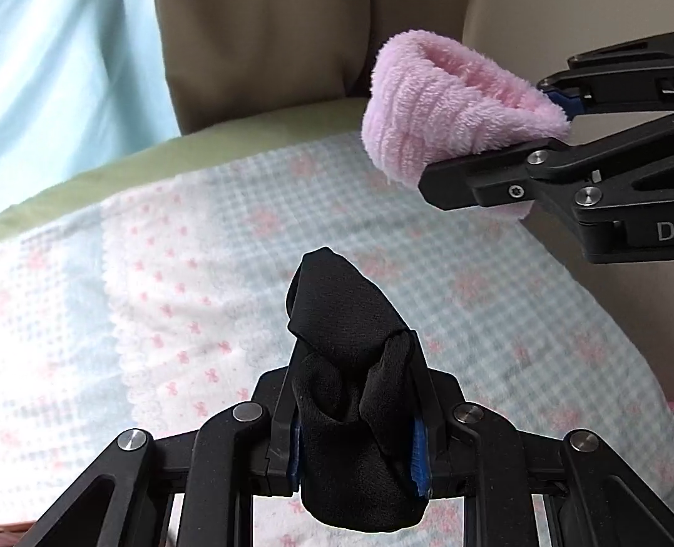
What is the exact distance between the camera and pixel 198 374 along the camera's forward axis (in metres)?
0.378

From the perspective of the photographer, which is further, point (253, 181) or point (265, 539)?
point (253, 181)

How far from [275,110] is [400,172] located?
0.622 meters

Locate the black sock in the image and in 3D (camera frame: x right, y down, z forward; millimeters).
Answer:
[352, 411], at (3, 31, 84)

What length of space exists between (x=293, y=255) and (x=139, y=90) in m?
0.589

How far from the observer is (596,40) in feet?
1.262

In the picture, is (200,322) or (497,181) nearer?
(497,181)

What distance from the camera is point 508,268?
1.478 feet

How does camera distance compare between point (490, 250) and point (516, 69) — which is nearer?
point (490, 250)

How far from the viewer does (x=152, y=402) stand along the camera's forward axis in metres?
0.357

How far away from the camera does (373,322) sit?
0.087m

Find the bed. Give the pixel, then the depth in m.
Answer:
(45,361), 0.368 m

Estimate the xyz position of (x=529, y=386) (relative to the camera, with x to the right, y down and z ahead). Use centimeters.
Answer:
(20.2, 12.5, 36.2)

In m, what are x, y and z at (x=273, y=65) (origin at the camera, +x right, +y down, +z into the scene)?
(-0.115, -0.361, 0.597)

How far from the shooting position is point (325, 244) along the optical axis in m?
0.478

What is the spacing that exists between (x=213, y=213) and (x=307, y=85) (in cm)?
32.4

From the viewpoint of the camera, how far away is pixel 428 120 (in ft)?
0.381

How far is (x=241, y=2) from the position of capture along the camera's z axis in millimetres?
482

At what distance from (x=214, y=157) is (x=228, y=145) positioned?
0.037 metres
